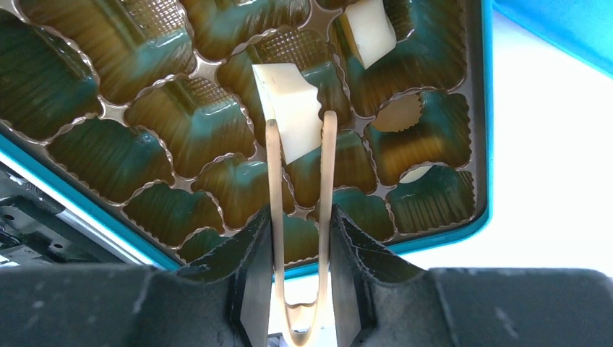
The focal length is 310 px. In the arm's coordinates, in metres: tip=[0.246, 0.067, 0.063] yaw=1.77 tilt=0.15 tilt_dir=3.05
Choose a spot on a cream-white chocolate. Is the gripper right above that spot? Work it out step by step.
Cream-white chocolate: at (288, 95)
Spot straight below the gripper: (300, 186)
Offset right in the picture ~ -0.004 m
Offset up in the picture ~ 0.064 m
Picture right, in the arm's axes = (cos(yaw), sin(yaw)) = (cos(1.77), sin(1.77)) = (-0.198, 0.980)
Picture up, in the arm's axes = (-sin(yaw), cos(yaw)) = (-0.980, -0.198)
Move = offset right * picture right + offset up * picture up = -0.004 * (-0.198, 0.980) + 0.064 * (-0.980, -0.198) = (-0.062, -0.017) m
Goal = tip + move = (0.246, 0.067) + (-0.062, -0.017) = (0.184, 0.050) m
Length of the move = sqrt((-0.062)**2 + (-0.017)**2) = 0.064 m
Lined up (within 0.02 m)? 0.064 >= 0.02, so no
